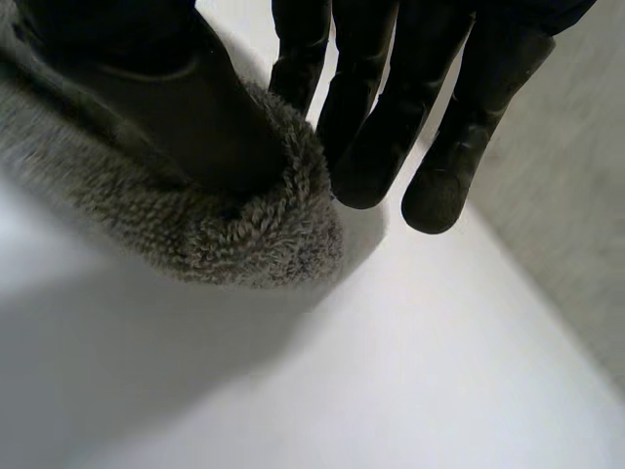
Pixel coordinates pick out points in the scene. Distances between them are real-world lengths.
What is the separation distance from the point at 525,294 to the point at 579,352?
0.373 ft

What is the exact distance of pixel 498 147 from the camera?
1.909 feet

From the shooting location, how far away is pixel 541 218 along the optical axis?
0.567 meters

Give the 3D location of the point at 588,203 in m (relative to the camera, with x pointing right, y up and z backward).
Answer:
(0.391, 0.039, -0.533)

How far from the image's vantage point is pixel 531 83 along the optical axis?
1.787ft

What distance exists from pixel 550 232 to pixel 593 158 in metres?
0.114

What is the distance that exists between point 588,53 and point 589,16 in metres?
0.046

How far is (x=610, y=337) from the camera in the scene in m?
0.545

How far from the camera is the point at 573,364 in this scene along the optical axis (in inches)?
18.98

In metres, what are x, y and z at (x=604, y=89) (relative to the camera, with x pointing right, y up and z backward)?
(0.390, 0.187, -0.503)

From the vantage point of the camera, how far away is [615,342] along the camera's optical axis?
1.778ft

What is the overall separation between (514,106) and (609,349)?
0.378 m

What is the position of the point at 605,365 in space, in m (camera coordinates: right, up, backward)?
(0.431, -0.196, -0.553)

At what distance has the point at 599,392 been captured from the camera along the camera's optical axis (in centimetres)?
48.6

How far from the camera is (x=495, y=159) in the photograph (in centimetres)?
58.8

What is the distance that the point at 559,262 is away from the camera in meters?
0.564

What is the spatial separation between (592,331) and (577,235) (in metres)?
0.143

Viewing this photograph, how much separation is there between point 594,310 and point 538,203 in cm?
17.1
